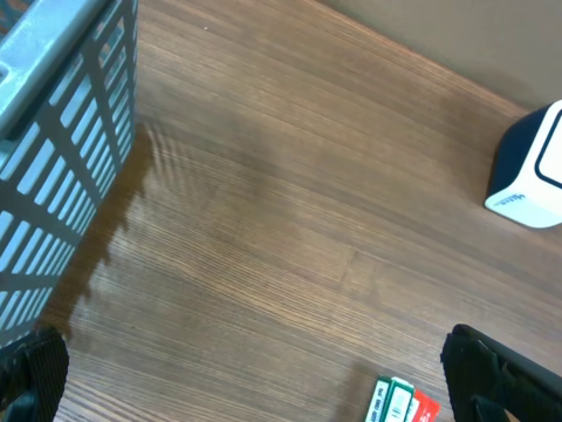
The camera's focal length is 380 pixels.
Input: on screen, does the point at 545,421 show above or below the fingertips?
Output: The point at 545,421 appears below the fingertips in the image.
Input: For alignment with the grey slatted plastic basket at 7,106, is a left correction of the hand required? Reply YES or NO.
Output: YES
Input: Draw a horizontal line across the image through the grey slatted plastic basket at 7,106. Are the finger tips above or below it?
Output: The finger tips appear below the grey slatted plastic basket at 7,106 in the image.
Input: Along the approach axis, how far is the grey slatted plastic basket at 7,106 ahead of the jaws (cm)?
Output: Looks like 4.7 centimeters.
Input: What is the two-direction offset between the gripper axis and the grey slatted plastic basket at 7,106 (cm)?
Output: It's 7.5 centimeters to the left and 5.1 centimeters up.
